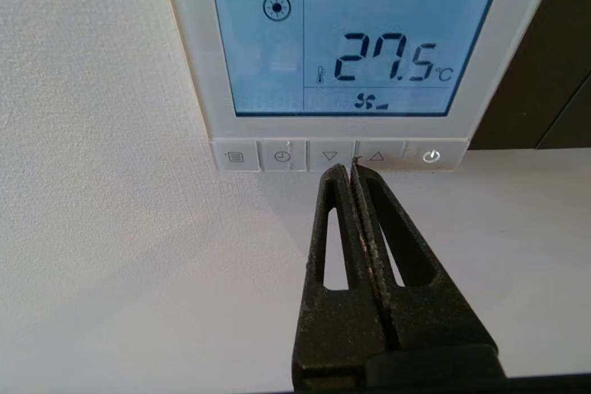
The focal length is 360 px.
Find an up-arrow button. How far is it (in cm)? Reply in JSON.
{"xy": [377, 156], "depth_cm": 11.9}
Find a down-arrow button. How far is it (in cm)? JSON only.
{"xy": [330, 156], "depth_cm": 11.9}
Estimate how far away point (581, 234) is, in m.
0.209
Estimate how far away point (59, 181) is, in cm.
16.1
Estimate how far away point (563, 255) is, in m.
0.229
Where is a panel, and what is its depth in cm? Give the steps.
Pixel: (200, 72)
Endpoints: (192, 79), (501, 79)
Apparent size = 501 - 192 = 309 px
Physical size ≈ 8.2 cm
Depth = focal length × physical size / apparent size = 360 × 8.2 / 309 = 9.6 cm
